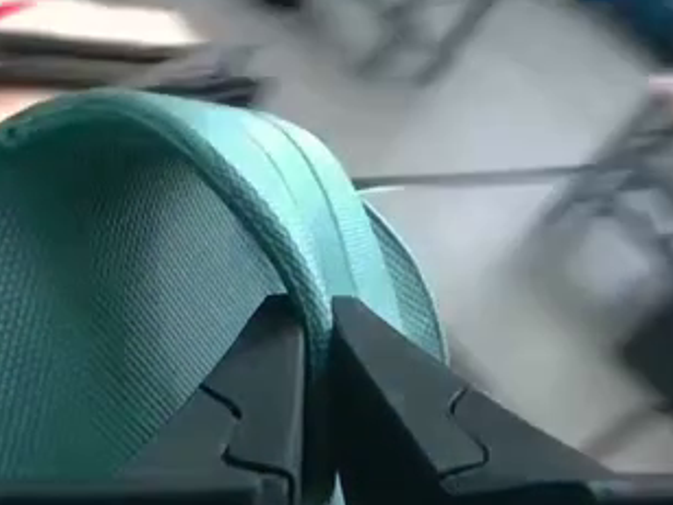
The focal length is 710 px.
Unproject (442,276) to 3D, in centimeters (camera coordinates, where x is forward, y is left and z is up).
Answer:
(255.6, -36.1, -8.0)

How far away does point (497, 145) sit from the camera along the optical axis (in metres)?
3.683

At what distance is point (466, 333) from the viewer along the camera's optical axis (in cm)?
238.4

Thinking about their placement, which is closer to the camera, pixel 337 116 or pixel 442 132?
pixel 337 116

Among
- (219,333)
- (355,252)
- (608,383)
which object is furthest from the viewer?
(608,383)

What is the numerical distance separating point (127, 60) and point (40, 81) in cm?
12.4

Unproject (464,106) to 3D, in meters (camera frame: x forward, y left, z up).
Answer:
(3.857, -0.673, 0.788)

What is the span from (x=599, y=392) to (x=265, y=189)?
2.640 metres

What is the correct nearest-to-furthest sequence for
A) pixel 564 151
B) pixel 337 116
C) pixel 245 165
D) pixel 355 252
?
pixel 245 165 → pixel 355 252 → pixel 337 116 → pixel 564 151

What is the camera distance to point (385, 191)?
2.809 meters

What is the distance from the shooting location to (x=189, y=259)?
13.7cm

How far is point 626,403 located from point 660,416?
6.10 inches

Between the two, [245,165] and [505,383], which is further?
[505,383]

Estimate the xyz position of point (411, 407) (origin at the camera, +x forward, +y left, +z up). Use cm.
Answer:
(7.2, -0.7, -1.5)

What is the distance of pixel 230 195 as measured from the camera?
9.4 cm

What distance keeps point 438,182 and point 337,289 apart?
3033 mm

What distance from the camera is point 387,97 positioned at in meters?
3.452

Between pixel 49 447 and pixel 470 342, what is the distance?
2.295 meters

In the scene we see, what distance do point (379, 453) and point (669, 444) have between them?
2746 millimetres

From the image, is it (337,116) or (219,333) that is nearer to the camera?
(219,333)

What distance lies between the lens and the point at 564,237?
10.932 ft

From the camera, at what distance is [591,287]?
121.63 inches

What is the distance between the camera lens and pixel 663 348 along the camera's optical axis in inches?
103.89
